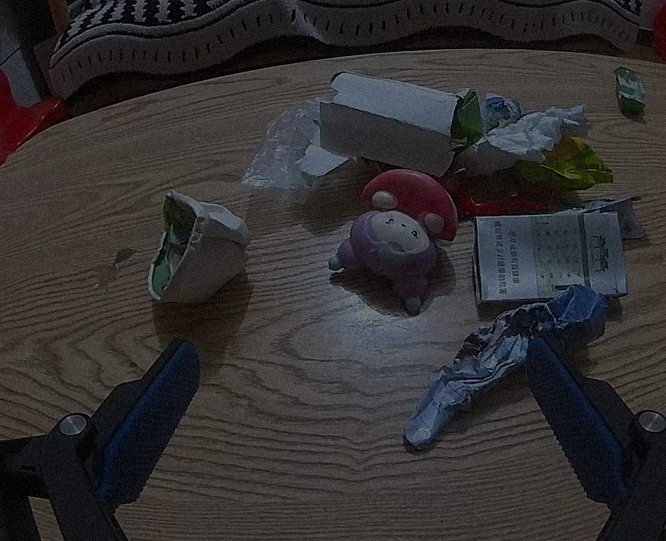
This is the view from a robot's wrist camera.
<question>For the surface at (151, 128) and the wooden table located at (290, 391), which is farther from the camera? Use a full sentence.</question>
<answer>Of the two, the surface at (151, 128) and the wooden table located at (290, 391), the farther is the surface at (151, 128).</answer>
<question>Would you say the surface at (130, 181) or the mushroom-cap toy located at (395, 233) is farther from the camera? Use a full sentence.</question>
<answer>Comparing the mushroom-cap toy located at (395, 233) and the surface at (130, 181), the more distant object is the surface at (130, 181).</answer>
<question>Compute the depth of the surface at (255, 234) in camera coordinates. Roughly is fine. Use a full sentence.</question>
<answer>The camera sees the surface at (255, 234) at a depth of 29cm.</answer>
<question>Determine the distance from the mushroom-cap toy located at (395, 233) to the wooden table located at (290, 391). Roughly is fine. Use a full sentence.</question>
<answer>Between the mushroom-cap toy located at (395, 233) and the wooden table located at (290, 391), the distance is 11cm.</answer>
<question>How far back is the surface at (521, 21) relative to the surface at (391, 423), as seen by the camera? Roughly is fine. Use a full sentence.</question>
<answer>Relative to the camera, the surface at (521, 21) is deeper than the surface at (391, 423) by 56cm.</answer>
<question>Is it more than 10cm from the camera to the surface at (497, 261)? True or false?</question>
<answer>true</answer>
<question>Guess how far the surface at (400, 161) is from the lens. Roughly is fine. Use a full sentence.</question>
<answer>The surface at (400, 161) is at a depth of 27cm.</answer>
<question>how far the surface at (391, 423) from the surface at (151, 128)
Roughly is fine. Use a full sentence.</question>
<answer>The straight-line distance between the surface at (391, 423) and the surface at (151, 128) is 38cm.</answer>
